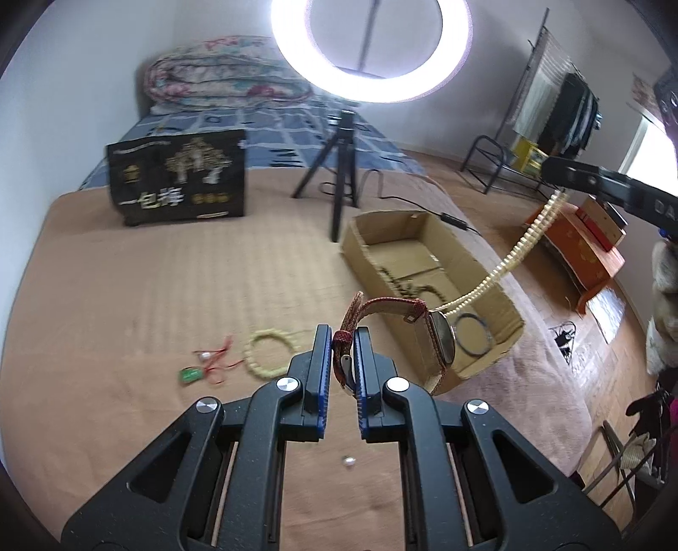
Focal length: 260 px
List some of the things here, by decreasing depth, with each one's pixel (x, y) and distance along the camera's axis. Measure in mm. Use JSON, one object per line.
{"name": "cardboard box", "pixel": [381, 248], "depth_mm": 419}
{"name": "black tripod", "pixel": [343, 138], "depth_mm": 357}
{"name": "black package bag", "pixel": [154, 179], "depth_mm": 302}
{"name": "pale yellow bracelet", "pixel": [284, 337], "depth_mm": 280}
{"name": "green pendant", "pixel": [187, 376], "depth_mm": 219}

